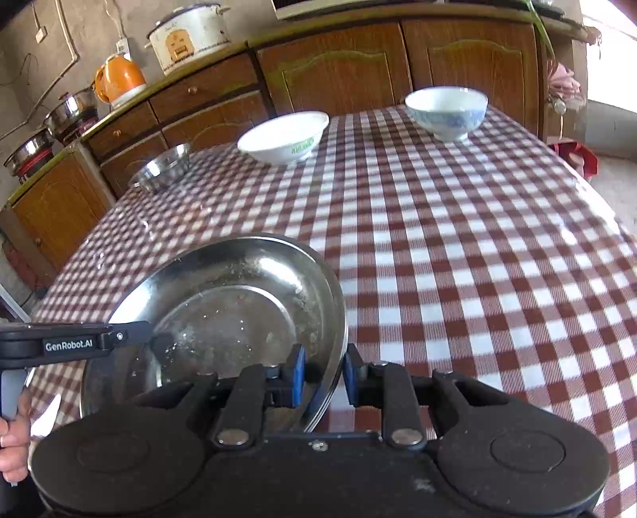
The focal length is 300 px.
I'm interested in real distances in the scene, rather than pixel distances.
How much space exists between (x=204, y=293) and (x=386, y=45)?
717mm

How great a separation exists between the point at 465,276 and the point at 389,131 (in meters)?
0.355

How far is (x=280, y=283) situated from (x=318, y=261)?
0.038m

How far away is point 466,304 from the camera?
7.74 inches

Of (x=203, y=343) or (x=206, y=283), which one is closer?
(x=203, y=343)

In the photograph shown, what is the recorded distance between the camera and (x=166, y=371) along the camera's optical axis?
0.179 m

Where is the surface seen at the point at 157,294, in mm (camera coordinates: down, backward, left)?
(12, -214, 130)

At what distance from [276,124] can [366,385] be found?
50.7 cm

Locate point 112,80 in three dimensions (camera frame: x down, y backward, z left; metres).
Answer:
(-0.762, -0.728, 0.795)

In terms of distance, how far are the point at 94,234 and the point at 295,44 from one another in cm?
66.3

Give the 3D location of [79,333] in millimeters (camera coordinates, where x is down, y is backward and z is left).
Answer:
(38, -152, 167)

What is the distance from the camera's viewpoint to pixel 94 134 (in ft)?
2.566

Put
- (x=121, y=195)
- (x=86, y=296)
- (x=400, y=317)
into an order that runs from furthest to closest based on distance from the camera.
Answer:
(x=121, y=195) → (x=86, y=296) → (x=400, y=317)

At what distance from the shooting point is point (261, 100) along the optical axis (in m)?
0.712

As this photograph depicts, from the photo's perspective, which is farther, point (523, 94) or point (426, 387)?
point (523, 94)

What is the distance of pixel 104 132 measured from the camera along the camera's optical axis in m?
0.782

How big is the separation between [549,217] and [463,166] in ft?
0.460

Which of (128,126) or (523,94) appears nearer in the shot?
(523,94)

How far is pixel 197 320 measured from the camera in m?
0.204

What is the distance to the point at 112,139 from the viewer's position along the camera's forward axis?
2.645 ft

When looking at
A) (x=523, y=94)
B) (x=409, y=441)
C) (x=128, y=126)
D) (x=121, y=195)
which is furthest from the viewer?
(x=121, y=195)

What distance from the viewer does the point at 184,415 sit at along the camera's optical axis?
0.061 meters

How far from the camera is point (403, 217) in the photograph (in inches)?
11.19
